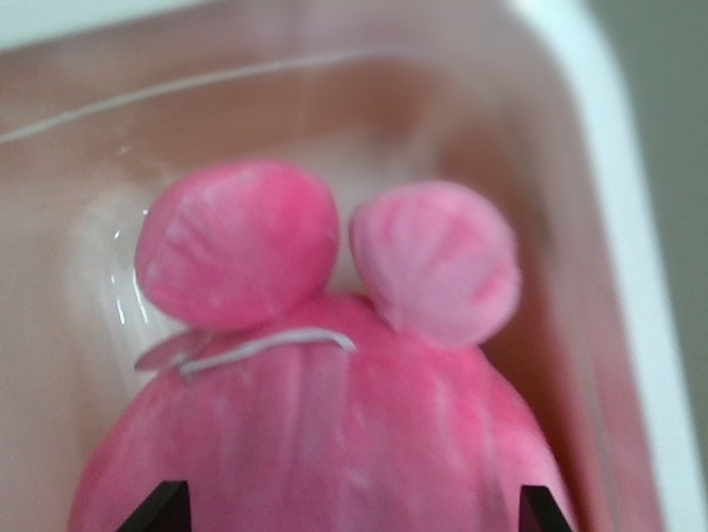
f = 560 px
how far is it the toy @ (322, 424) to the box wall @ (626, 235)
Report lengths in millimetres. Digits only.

105

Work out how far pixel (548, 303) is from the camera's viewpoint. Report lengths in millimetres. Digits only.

199

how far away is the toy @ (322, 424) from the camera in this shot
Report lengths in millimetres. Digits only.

171

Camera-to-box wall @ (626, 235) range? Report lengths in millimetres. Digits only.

152

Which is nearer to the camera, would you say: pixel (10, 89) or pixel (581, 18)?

pixel (581, 18)

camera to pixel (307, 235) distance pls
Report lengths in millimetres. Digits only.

186

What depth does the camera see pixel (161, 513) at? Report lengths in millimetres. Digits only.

133

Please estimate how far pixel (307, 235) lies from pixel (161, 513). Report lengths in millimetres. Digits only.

92

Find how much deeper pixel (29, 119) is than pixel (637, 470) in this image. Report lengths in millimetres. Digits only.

40

